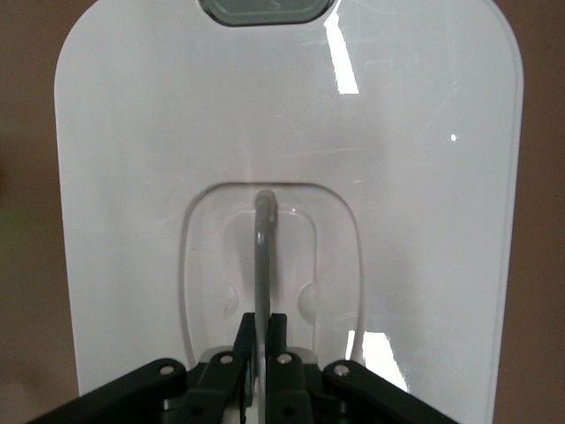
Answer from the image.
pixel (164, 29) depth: 15.9 cm
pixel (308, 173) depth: 16.4 cm
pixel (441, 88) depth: 15.1 cm
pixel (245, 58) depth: 15.7 cm
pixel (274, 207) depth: 17.1 cm
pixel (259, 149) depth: 16.5 cm
